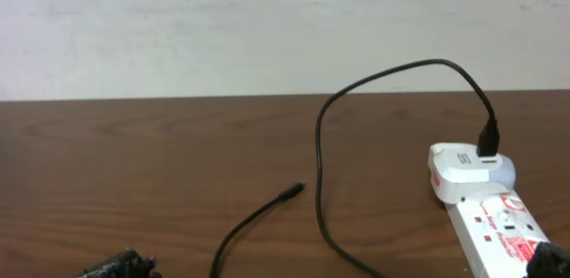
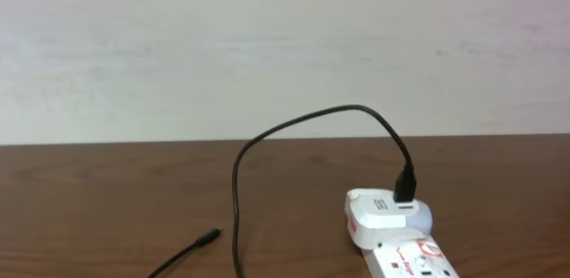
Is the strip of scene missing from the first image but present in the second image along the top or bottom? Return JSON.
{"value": "top"}
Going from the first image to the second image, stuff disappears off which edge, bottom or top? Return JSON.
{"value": "bottom"}
